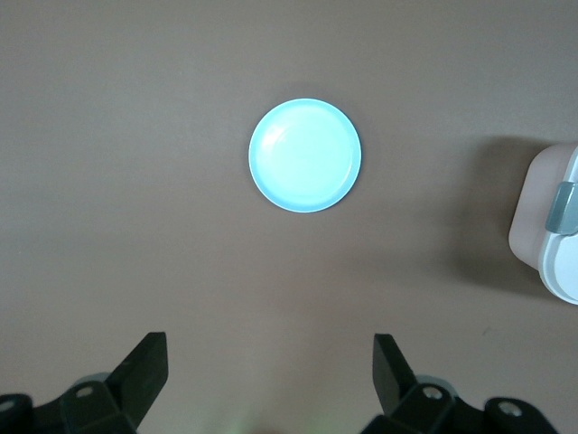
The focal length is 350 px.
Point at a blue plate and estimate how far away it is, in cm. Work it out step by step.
Pixel: (304, 156)
Opposite edges: (248, 155), (361, 155)
Apparent size = 361 − 248 = 113 px
True size ≈ 18.8 cm
Distance from the camera = focal length × true size / apparent size = 350 × 18.8 / 113 = 58.2 cm
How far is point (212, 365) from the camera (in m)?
0.677
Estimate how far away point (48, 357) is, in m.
0.700
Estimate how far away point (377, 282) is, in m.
0.625
